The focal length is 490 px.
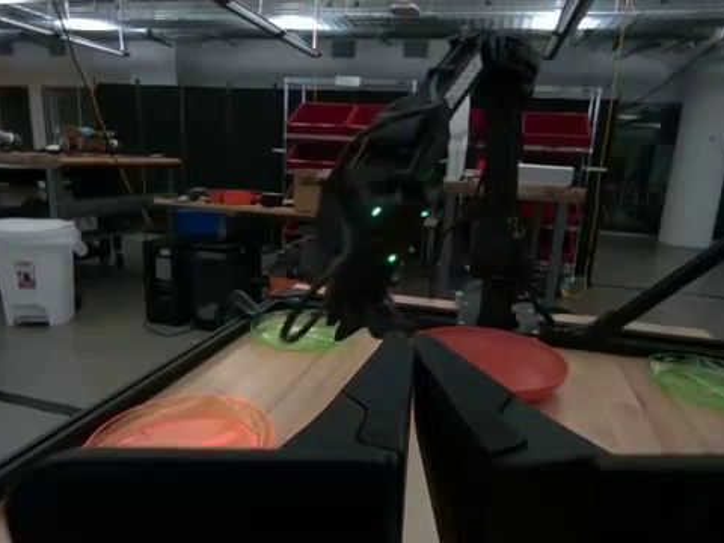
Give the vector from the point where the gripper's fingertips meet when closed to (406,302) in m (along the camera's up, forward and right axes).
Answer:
(-0.035, 0.763, 0.067)

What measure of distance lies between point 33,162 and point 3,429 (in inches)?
77.67

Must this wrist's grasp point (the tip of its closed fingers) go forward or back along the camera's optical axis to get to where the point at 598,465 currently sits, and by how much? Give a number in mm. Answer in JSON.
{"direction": "back", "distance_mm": 72}

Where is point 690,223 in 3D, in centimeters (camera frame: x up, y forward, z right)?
(48.6, 488.0, 336.2)

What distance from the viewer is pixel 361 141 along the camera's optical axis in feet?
1.637

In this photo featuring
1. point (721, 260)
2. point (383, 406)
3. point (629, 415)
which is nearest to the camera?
point (383, 406)

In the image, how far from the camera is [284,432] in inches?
18.57

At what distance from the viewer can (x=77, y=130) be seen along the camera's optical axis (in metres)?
3.693

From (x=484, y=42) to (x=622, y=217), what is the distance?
5182 millimetres

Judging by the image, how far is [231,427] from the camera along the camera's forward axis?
0.459m

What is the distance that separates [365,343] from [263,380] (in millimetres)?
179

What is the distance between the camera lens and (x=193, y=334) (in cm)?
305.6

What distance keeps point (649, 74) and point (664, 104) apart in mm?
337

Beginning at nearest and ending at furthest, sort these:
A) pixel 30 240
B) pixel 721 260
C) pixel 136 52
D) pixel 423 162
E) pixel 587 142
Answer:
pixel 423 162 → pixel 721 260 → pixel 30 240 → pixel 587 142 → pixel 136 52

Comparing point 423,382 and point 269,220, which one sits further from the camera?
point 269,220

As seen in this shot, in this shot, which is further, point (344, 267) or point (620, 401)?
point (620, 401)

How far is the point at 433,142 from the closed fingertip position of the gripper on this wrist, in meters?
0.395

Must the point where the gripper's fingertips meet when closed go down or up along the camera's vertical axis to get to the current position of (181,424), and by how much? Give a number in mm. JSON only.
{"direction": "down", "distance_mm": 123}

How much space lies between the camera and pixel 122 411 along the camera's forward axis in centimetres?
48.3

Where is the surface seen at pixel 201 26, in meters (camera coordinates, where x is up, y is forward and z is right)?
(2.570, 5.153, -1.683)

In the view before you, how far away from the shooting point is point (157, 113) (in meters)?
4.954

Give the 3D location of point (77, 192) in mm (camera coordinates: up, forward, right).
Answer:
(581, 3623, -2089)

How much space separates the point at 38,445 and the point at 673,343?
806mm

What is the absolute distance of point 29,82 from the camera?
5005 mm

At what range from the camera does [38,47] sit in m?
5.140

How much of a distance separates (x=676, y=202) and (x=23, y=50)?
22.782 feet

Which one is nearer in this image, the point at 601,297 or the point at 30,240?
the point at 30,240
